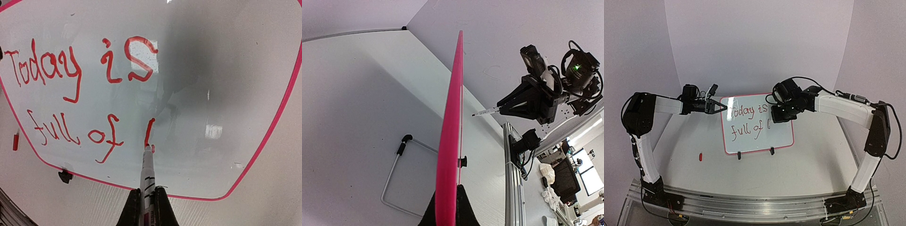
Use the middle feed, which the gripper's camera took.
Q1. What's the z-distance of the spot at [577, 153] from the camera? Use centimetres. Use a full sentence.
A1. The distance from the camera to the spot at [577, 153] is 278.8 cm.

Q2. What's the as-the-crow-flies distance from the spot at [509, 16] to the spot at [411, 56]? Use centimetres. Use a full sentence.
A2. The spot at [411, 56] lies at a distance from the spot at [509, 16] of about 46.5 cm.

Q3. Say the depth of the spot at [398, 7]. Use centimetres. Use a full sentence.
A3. In camera coordinates, the spot at [398, 7] has a depth of 53.1 cm.

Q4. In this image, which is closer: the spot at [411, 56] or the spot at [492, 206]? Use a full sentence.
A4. Comparing how far the spot at [411, 56] and the spot at [492, 206] are from the camera, the nearer is the spot at [492, 206].

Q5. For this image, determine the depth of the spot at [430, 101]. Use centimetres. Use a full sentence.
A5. Looking through the camera, the spot at [430, 101] is about 47.5 cm away.

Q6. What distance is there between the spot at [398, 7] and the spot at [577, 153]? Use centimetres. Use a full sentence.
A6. The distance of the spot at [398, 7] from the spot at [577, 153] is about 417.1 cm.

